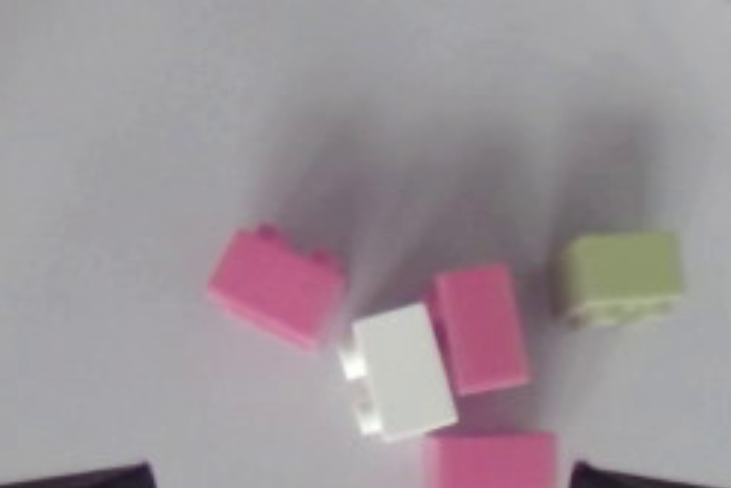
Should a gripper that must stay clear of the green brick at (622, 273) avoid moving left from the white brick at (403, 368), as seen by the camera? Answer: no
The arm sets a ruler down so it separates the green brick at (622, 273) from the white brick at (403, 368). Which side of the ruler is the white brick at (403, 368) on in the image, left or right? Answer: left
Reading the photo as a north-up map, which of the green brick at (622, 273) or the white brick at (403, 368) would you reach first when walking in from its southern edge? Answer: the white brick
